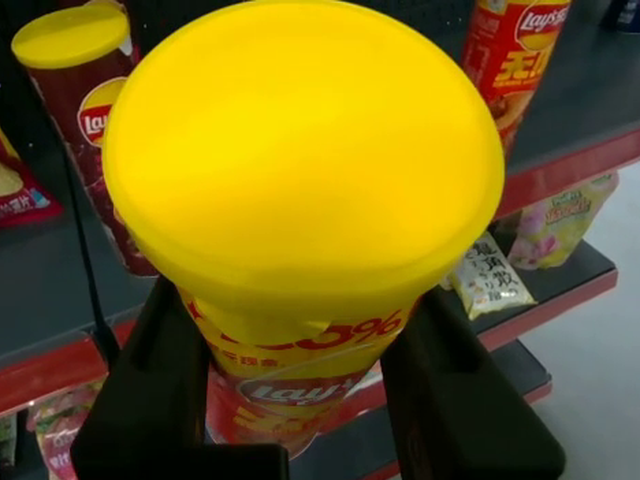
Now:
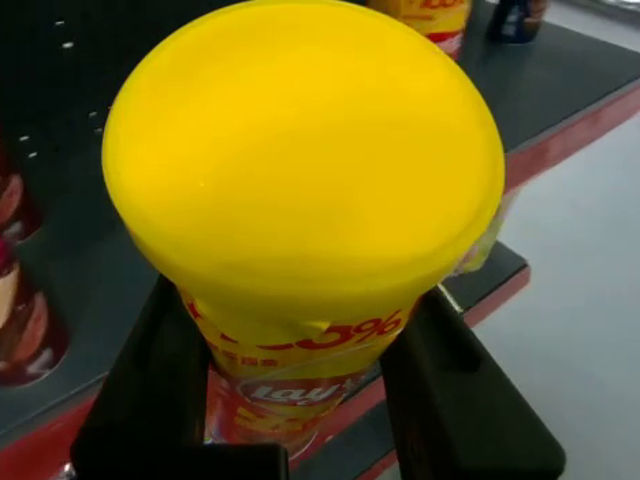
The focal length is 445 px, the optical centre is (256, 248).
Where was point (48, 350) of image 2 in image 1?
hidden
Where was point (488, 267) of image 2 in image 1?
[570, 265]
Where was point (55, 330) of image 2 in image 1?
hidden
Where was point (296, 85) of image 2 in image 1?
moved
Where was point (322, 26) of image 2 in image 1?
moved
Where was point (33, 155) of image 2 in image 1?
hidden
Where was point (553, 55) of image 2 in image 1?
out of view
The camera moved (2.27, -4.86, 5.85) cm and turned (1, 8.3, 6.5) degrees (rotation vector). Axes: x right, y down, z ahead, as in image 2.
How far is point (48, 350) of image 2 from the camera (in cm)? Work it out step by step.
Same point in image 1: hidden, so can't triangulate
Depth by eye ≈ 30.0 cm
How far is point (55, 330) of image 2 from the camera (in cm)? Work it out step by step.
Same point in image 1: hidden, so can't triangulate
Depth by eye ≈ 30.5 cm
